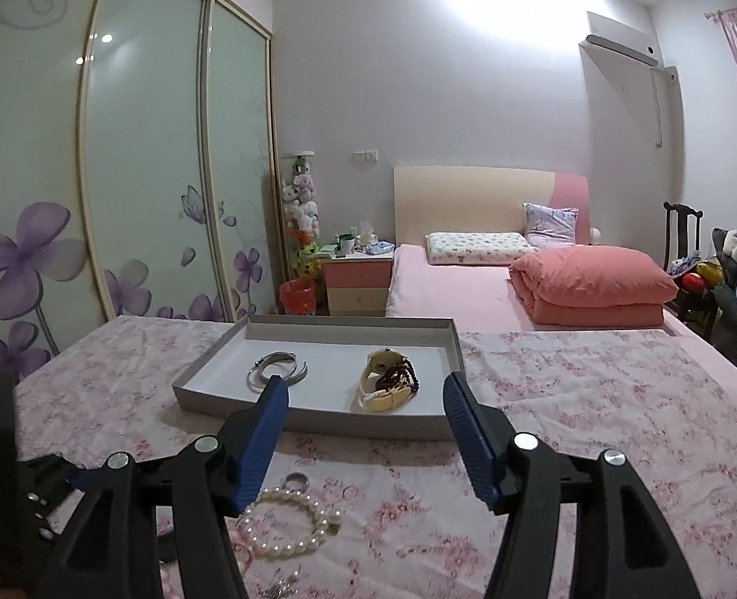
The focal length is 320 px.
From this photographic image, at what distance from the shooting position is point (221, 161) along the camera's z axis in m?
1.537

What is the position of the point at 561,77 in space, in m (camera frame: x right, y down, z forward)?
(1.445, -1.651, 1.643)

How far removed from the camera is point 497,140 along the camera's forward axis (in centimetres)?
192.4

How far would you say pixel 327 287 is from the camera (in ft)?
6.954

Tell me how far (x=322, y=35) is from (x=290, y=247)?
1.695 metres

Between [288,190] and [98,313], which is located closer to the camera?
[98,313]

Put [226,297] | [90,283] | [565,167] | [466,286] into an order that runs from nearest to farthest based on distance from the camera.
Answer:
1. [90,283]
2. [466,286]
3. [226,297]
4. [565,167]

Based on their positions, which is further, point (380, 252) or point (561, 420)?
point (380, 252)

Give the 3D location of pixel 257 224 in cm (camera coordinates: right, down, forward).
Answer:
(-73.5, -50.0, 201.3)

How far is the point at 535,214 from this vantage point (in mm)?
1917

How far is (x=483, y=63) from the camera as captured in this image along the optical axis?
1.726 metres

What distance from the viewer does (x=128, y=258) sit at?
98.0cm

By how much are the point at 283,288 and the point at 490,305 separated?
1368 mm

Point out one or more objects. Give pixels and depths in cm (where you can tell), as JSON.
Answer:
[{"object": "pink bed", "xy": [471, 288], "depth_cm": 146.1}, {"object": "tray", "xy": [309, 424], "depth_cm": 28.8}, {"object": "nightstand", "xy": [357, 282], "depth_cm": 207.0}, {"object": "pearl bracelet", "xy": [289, 546]}]

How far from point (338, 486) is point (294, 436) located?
3.03 inches

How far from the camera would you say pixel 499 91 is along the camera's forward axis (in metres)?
1.789

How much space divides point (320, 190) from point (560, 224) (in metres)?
1.729

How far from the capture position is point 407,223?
216.5 centimetres
